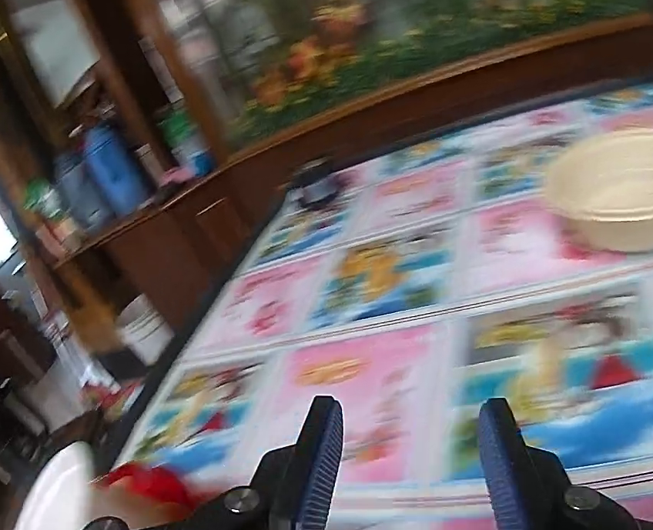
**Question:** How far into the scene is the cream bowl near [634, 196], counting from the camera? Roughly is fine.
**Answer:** About 33 cm.

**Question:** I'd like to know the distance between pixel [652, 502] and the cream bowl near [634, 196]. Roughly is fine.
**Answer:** I get 27 cm.

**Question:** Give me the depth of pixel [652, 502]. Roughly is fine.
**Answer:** It's roughly 15 cm from the lens.

